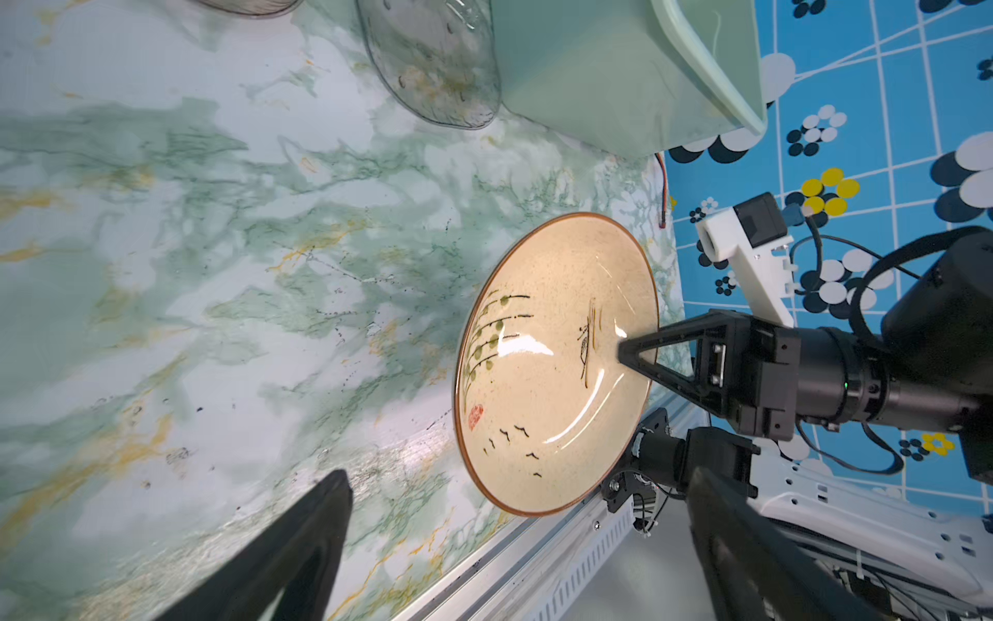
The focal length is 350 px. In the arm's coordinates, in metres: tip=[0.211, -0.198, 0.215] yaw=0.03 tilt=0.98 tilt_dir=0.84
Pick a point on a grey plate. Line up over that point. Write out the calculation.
Grey plate: at (436, 71)
Where the gripper would land: (298, 412)
Error right in the image ≈ 0.088 m
Error up in the image ≈ 0.288 m
Image right, in the arm's axes = (cos(yaw), sin(yaw)) = (cos(0.03), sin(0.03)) = (1.000, 0.030)
Image up, in the arm's axes = (-sin(yaw), cos(yaw)) = (-0.030, 1.000)
Move = error right · image right + error up · image up = 0.088 · (1.000, 0.030) + 0.288 · (-0.030, 1.000) = (0.079, 0.291) m
Target = tip + move = (0.211, -0.198) + (0.079, 0.291) = (0.290, 0.093) m
Distance to move = √(0.079² + 0.291²) = 0.302 m
Already lined up (within 0.02 m)? 0.302 ≥ 0.02, so no
